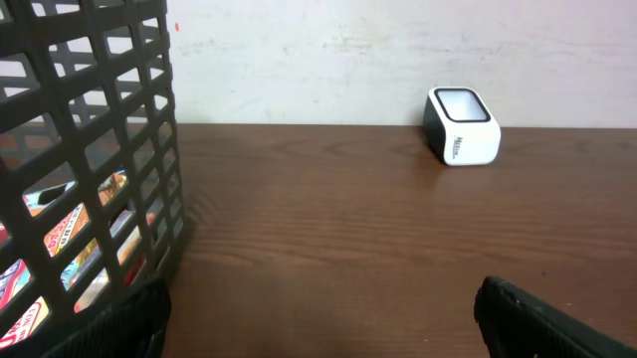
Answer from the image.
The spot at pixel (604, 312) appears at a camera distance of 281 millimetres.
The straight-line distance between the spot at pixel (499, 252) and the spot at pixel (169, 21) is 578 millimetres.
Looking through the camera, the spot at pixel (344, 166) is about 490 millimetres away.
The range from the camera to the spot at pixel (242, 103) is 595 millimetres.
